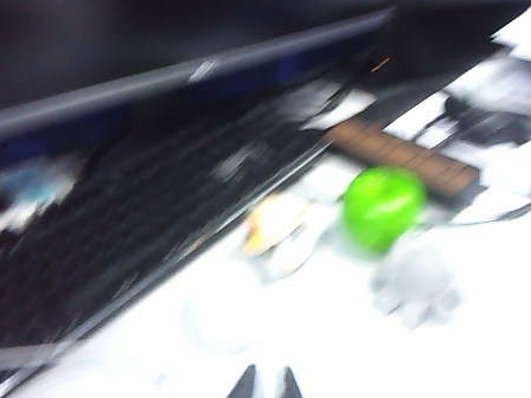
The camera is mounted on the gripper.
1. Quick one: depth of the octopus at x=417, y=282 in mm? Number only.
447
2. Does the end effector have to travel left to line up with the octopus at x=417, y=282? Answer yes or no.
No
